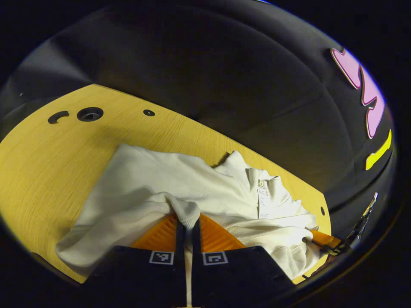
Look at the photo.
Input: What's farther from the viewpoint: the spot at (287, 119) or the cream-white garment at (181, 188)?
Output: the spot at (287, 119)
Input: Is the spot at (115, 79) further back in the scene than the spot at (115, 155)?
Output: yes
Input: Pick the farther one: the spot at (245, 119) or the spot at (153, 193).
Output: the spot at (245, 119)
Input: the depth at the spot at (242, 98)?
Output: 23.8cm
